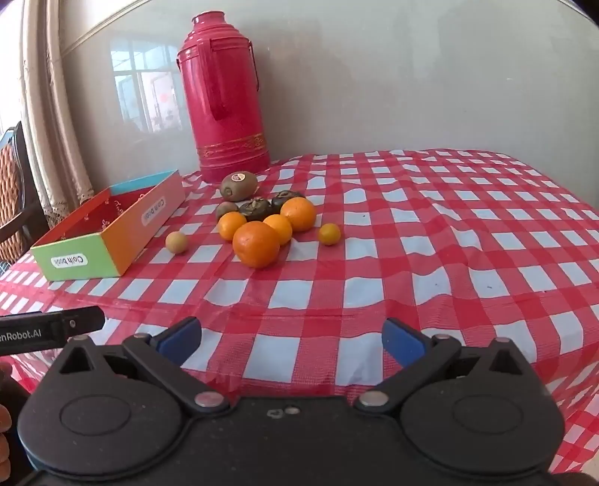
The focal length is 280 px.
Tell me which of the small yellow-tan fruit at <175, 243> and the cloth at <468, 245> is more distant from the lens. The small yellow-tan fruit.
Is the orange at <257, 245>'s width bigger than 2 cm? Yes.
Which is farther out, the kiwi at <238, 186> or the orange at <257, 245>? The kiwi.
